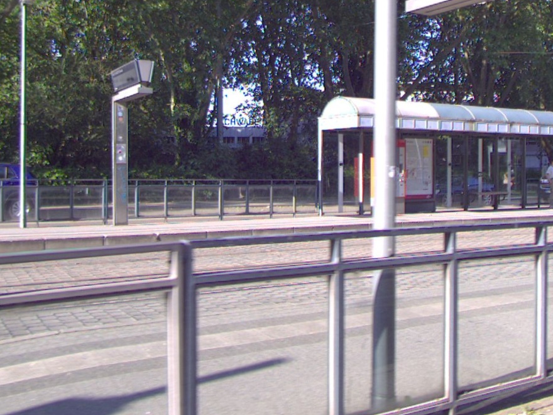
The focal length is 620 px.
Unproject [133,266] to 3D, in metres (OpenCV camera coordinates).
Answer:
(-2.18, 0.86, 9.45)

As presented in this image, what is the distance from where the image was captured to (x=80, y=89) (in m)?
24.5

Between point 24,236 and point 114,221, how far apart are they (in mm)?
3043

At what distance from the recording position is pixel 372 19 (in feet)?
9.44

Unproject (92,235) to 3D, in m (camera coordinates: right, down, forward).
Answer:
(-3.25, 0.47, 10.89)

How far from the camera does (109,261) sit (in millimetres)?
9987

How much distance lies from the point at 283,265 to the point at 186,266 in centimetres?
148

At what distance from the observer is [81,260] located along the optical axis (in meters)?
10.2

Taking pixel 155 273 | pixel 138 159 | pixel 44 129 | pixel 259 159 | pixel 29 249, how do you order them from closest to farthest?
pixel 155 273, pixel 29 249, pixel 44 129, pixel 138 159, pixel 259 159

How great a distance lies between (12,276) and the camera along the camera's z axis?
855cm

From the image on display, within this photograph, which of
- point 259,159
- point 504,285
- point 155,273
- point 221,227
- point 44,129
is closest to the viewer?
point 504,285

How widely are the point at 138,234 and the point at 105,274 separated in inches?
102

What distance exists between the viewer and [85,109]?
24743mm

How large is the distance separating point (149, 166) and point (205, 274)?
1928cm

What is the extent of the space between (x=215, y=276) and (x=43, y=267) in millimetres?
2709

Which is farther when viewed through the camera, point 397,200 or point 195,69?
point 195,69

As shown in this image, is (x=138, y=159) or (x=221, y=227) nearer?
(x=221, y=227)

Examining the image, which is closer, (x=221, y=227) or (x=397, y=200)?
(x=221, y=227)

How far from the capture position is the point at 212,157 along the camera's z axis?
91.9 ft

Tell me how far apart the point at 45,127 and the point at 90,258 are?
15707mm

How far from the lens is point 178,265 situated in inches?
374

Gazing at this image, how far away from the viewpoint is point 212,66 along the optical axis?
26.3 m

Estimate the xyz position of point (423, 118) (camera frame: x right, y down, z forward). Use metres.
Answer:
(3.90, -2.27, 16.33)
